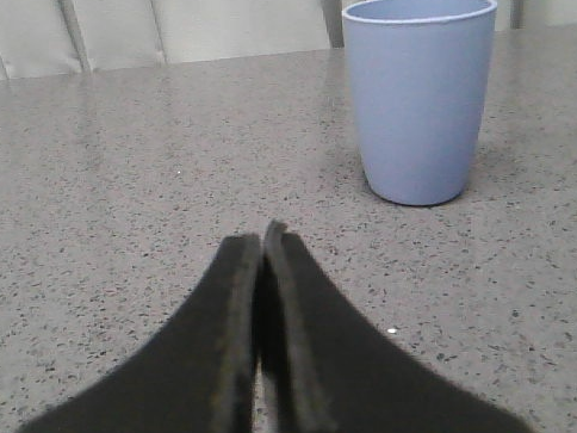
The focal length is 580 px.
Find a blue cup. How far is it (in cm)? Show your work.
Pixel: (420, 94)
Edge pixels: (353, 99), (484, 99)
Span in pixels = 484 - 353 = 131 px
Real span: about 6.6 cm
Distance = focal length * real span / span in pixels = 580 * 6.6 / 131 = 29.2 cm
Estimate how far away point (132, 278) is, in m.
0.283
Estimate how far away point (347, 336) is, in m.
0.078
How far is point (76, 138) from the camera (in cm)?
47.7
